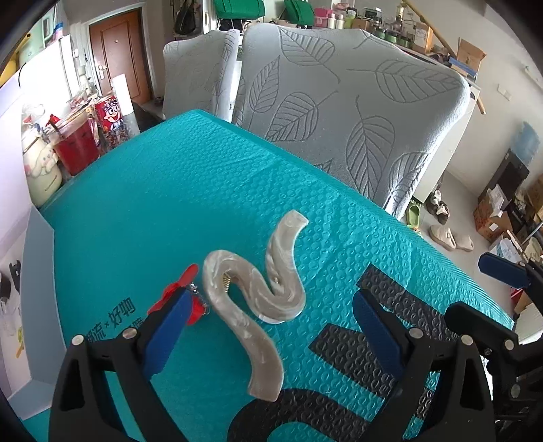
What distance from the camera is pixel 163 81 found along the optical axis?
2.269 m

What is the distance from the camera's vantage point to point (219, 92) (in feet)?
1.674

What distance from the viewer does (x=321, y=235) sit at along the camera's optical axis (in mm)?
176

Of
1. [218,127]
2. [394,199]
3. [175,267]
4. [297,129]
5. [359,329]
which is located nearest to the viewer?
[359,329]

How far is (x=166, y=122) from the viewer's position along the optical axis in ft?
0.927

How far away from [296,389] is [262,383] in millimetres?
37

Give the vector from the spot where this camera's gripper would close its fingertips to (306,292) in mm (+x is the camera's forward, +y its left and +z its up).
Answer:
(19, -27, -11)

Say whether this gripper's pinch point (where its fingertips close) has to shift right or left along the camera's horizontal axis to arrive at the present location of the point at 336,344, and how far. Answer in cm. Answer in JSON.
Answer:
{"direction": "right", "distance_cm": 4.6}

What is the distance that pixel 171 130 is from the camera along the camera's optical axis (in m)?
0.271

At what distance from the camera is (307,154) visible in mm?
358

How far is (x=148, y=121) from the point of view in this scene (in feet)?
1.206

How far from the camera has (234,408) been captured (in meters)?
0.097

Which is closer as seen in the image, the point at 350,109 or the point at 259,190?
the point at 259,190

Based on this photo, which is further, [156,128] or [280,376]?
[156,128]

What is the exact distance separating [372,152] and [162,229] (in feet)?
1.046

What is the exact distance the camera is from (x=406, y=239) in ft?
0.554

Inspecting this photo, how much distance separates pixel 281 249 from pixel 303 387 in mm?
95

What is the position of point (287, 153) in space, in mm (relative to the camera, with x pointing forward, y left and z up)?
(232, -20, 90)

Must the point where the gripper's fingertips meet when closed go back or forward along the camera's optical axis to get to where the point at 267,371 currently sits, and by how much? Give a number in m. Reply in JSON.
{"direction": "back", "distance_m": 0.039}

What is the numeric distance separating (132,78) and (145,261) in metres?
3.948

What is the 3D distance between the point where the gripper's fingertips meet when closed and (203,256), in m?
0.066

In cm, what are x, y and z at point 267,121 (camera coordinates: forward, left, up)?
(37.7, 0.6, 21.6)

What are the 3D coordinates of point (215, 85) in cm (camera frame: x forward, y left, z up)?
(49.8, 16.4, 43.0)

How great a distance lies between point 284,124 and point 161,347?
15.43 inches

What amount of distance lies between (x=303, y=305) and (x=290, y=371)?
50 mm

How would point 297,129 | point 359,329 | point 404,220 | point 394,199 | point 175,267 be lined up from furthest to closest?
point 404,220
point 297,129
point 394,199
point 175,267
point 359,329

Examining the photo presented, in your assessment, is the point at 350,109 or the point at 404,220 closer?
the point at 350,109
